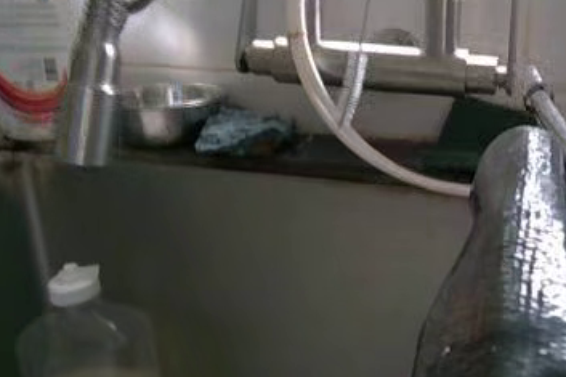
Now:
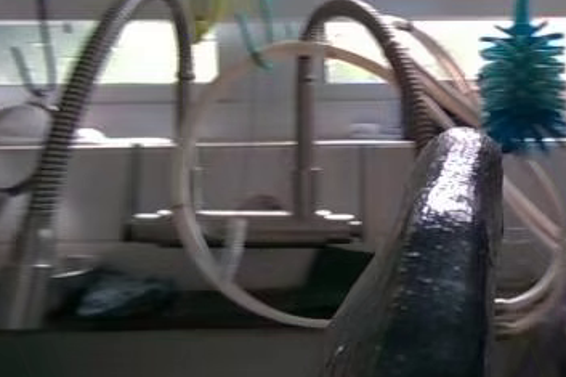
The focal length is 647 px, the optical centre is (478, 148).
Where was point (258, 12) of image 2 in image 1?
out of view
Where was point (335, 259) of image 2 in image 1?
[474, 112]
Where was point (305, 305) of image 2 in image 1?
[434, 163]
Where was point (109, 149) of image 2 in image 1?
out of view
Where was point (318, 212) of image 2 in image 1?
[457, 52]
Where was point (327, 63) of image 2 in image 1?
out of view
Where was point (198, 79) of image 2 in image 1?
out of view
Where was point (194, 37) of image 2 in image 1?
out of view
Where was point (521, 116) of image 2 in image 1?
out of view
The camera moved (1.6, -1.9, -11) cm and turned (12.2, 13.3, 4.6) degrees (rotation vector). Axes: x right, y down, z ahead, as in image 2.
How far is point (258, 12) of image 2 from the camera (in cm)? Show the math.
In image 1: out of view, so can't triangulate
Estimated depth: about 53.1 cm
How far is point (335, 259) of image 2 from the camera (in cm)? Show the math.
In image 1: (474, 112)
Lens distortion: small
Without the rotation = (474, 112) rotated by (-12.2, -13.3, -4.6) degrees = (322, 259)
Shift in x = 322 - 335 = -13 px
Pixels from centre = 322 - 478 = -156 px
Depth = (focal length * move right - pixels from centre * move ahead) / shift = (647 * 1.6 - (-156) * (-11)) / (-13) = (1035.2 - 1716) / (-13) = -680.8 / (-13) = 52.4 cm
